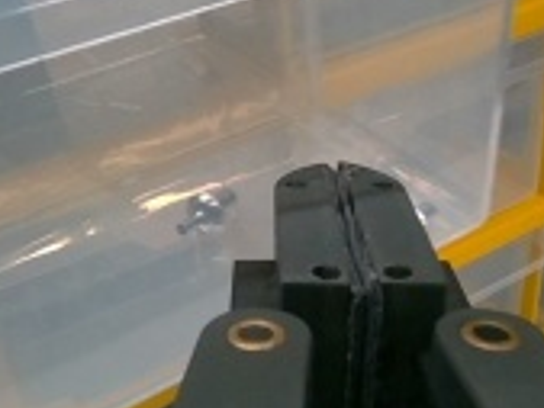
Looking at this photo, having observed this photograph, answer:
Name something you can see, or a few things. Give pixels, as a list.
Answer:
- clear plastic drawer (62, 101)
- small screw (204, 213)

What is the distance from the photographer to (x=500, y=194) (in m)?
0.26

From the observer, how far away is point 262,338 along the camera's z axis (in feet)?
0.24

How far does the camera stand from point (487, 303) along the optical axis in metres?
0.27

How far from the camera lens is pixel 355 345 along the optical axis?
84mm

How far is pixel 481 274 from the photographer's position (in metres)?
0.26

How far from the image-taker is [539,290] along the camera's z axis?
29.1 centimetres

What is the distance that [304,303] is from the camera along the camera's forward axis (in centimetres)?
8.2

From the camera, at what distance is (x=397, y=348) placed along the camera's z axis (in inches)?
3.28
